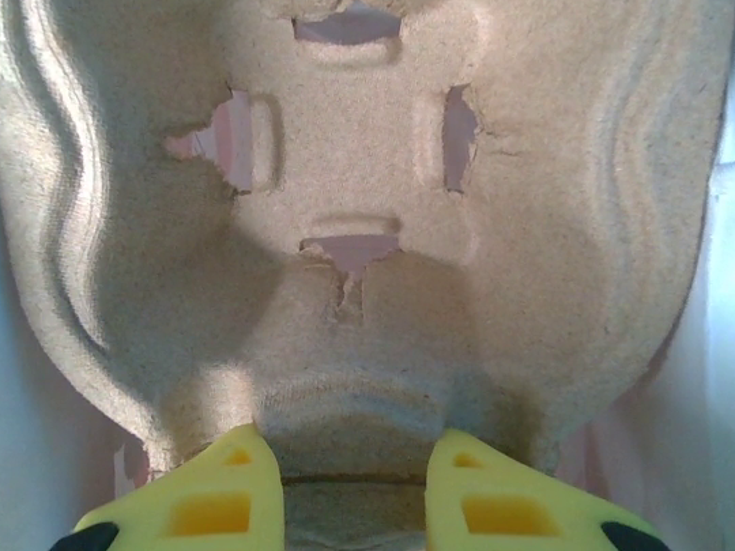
real distance point (x=487, y=373) to point (x=392, y=291):
25 millimetres.
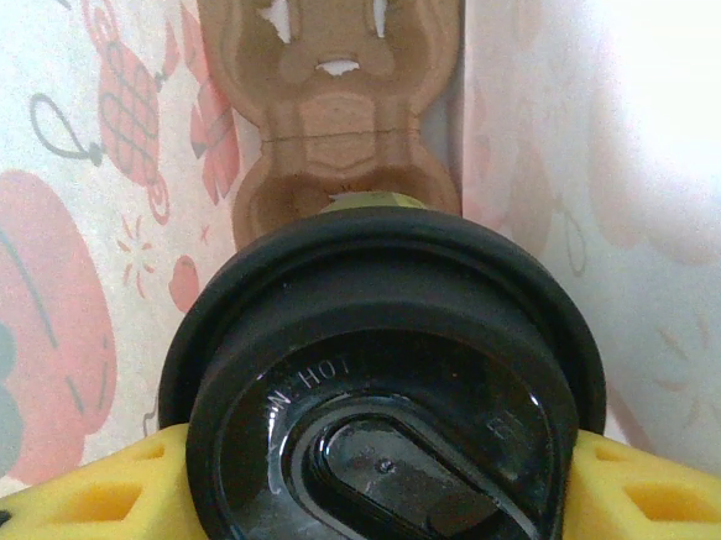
real distance point (x=708, y=493) to point (x=130, y=119):
153 millimetres.
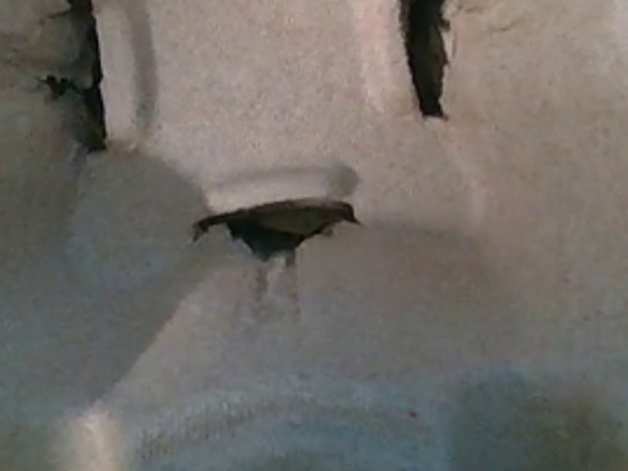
real distance point (x=59, y=26) to point (x=179, y=383):
56 millimetres.
